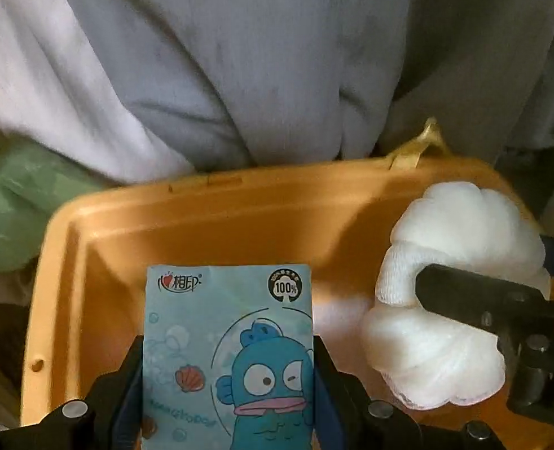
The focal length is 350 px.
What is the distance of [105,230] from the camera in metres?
0.170

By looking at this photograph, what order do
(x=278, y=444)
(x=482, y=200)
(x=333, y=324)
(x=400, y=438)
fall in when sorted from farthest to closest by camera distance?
(x=333, y=324) → (x=482, y=200) → (x=278, y=444) → (x=400, y=438)

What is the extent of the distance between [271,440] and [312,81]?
176 millimetres

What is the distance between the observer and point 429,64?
197mm

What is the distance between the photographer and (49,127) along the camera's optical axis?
168 millimetres

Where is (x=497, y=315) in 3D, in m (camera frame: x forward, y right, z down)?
(0.088, 0.069, 0.025)

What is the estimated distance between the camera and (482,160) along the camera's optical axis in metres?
0.232

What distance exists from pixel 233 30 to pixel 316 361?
151 millimetres

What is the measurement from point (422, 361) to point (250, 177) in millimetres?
127

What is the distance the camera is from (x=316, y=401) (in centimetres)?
9.1

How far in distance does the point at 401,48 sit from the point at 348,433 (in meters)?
0.216

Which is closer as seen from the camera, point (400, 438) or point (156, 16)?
point (400, 438)

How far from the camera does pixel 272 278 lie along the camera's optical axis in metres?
0.103

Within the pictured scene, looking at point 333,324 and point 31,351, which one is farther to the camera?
point 333,324

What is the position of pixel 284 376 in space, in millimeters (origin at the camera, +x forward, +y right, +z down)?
(93, 3, 43)

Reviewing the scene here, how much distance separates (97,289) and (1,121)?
0.115 meters

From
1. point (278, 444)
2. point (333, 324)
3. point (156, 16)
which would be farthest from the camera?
point (333, 324)

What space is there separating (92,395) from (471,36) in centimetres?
24.2

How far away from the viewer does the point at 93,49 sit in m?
0.202

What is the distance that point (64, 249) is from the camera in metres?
0.146

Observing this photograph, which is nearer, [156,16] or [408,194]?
[156,16]

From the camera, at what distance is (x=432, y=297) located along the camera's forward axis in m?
0.121

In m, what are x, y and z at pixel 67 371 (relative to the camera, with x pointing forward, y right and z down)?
(0.115, -0.086, 0.060)
